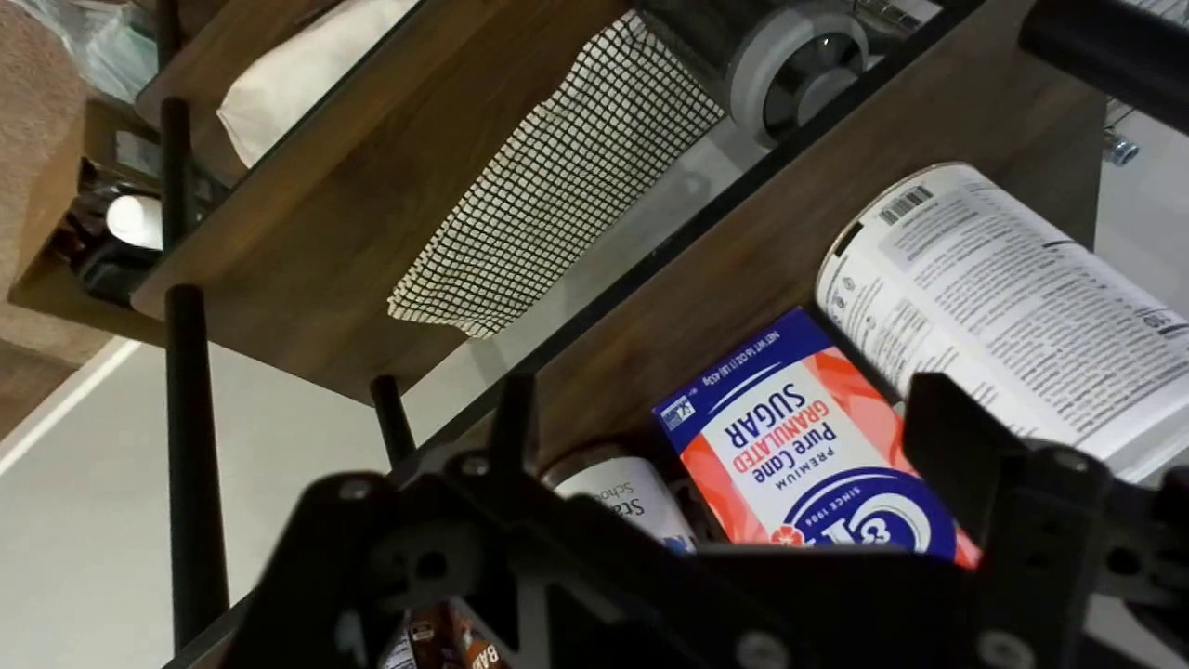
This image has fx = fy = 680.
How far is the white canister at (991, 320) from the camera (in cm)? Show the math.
Real span ≈ 14.2 cm
Edge pixels: (852, 221), (1147, 432)
Span in pixels = √((1147 − 852)² + (432 − 221)²) = 363 px
Distance = focal length × real span / span in pixels = 680 × 14.2 / 363 = 26.6 cm
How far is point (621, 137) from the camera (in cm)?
69.8
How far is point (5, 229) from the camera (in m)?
1.18
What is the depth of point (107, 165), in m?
0.99
